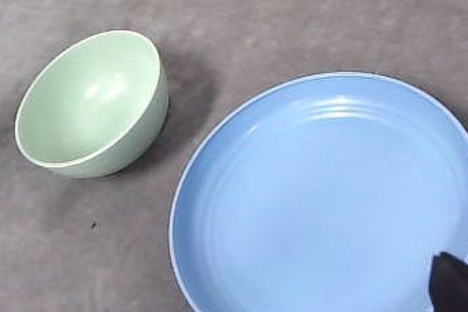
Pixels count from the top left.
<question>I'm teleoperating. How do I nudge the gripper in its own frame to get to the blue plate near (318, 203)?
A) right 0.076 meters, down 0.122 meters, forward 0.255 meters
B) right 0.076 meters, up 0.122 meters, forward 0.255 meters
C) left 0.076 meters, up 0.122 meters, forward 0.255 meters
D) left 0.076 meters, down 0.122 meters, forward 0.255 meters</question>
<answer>A</answer>
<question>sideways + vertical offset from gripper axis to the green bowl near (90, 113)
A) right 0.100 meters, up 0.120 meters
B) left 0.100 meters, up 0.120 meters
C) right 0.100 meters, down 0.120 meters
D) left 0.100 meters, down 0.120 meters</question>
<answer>D</answer>
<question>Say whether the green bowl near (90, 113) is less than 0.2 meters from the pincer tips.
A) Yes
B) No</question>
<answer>B</answer>
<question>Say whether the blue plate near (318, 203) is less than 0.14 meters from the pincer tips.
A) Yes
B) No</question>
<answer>B</answer>
